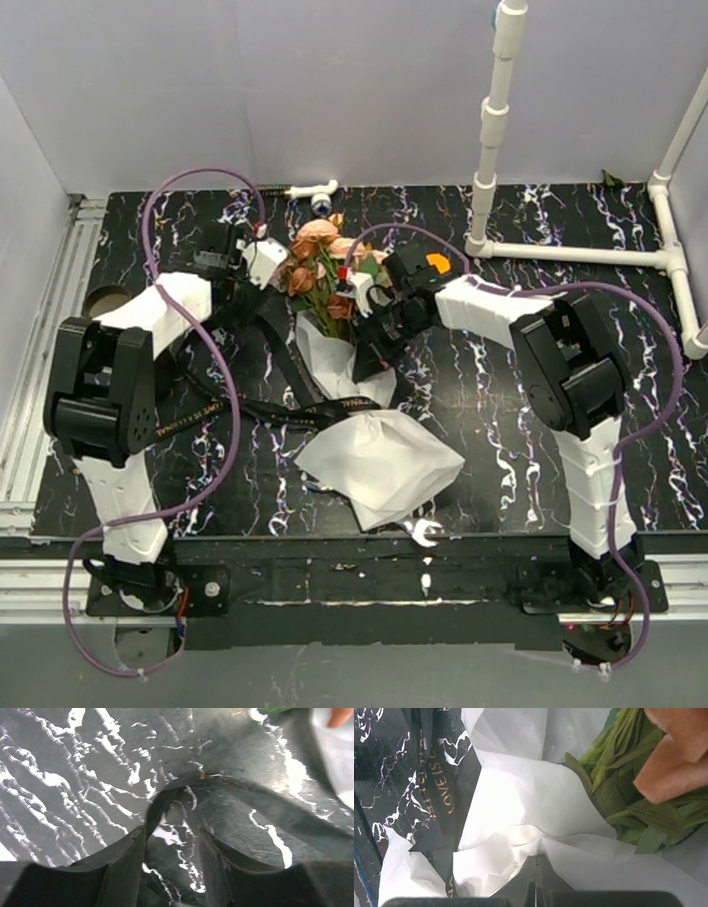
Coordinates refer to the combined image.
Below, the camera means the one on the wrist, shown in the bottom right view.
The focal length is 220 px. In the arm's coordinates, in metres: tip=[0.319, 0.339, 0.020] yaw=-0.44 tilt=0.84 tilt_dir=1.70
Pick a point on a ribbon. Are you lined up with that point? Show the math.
Ribbon: pixel (439, 778)
Where the gripper would land, going straight down: (543, 856)
Offset right in the image ≈ -0.104 m
Offset up in the image ≈ 0.056 m
Image right, in the arm's axes = (cos(yaw), sin(yaw)) = (cos(-0.44), sin(-0.44)) = (0.905, -0.426)
Image up, in the arm's axes = (-sin(yaw), cos(yaw)) = (0.426, 0.905)
Move = offset right · image right + offset up · image up = -0.104 · (0.905, -0.426) + 0.056 · (0.426, 0.905) = (-0.070, 0.095) m
Target = tip + move = (0.319, 0.339) + (-0.070, 0.095) = (0.249, 0.434) m
Length of the move = √((-0.070)² + 0.095²) = 0.118 m
Lined up (within 0.02 m)? 0.118 ≥ 0.02, so no
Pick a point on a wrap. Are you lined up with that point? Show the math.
Wrap: pixel (527, 804)
Where the gripper would land, going straight down: (543, 856)
Offset right in the image ≈ 0.003 m
Offset up in the image ≈ 0.038 m
Image right, in the arm's axes = (cos(yaw), sin(yaw)) = (cos(-0.44), sin(-0.44)) = (0.905, -0.426)
Image up, in the arm's axes = (-sin(yaw), cos(yaw)) = (0.426, 0.905)
Move = offset right · image right + offset up · image up = 0.003 · (0.905, -0.426) + 0.038 · (0.426, 0.905) = (0.019, 0.033) m
Target = tip + move = (0.319, 0.339) + (0.019, 0.033) = (0.338, 0.372) m
Length of the move = √(0.019² + 0.033²) = 0.038 m
Lined up (within 0.02 m)? 0.038 ≥ 0.02, so no
